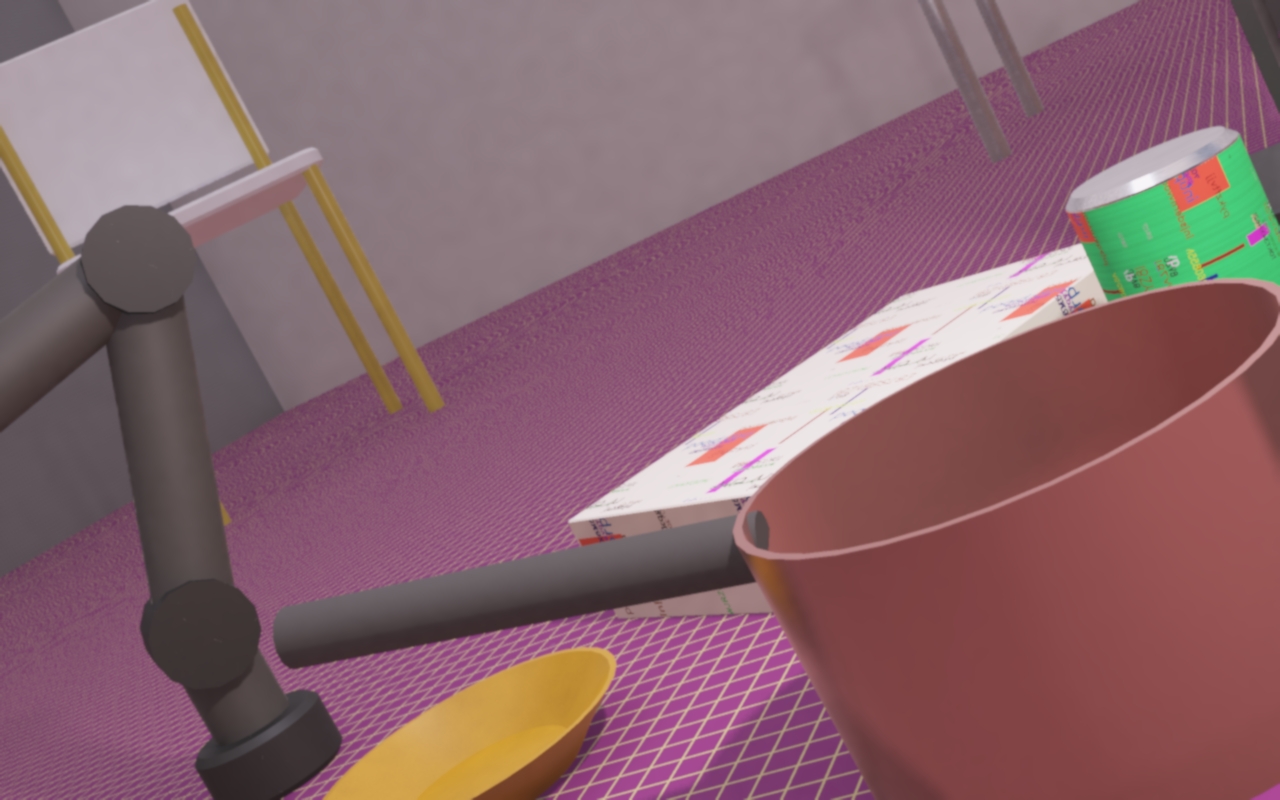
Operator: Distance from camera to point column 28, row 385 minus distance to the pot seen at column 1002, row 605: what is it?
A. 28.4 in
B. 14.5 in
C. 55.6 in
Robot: B
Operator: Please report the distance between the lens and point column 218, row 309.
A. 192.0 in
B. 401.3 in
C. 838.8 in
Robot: A
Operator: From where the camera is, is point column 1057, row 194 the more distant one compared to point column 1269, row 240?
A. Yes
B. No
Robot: A
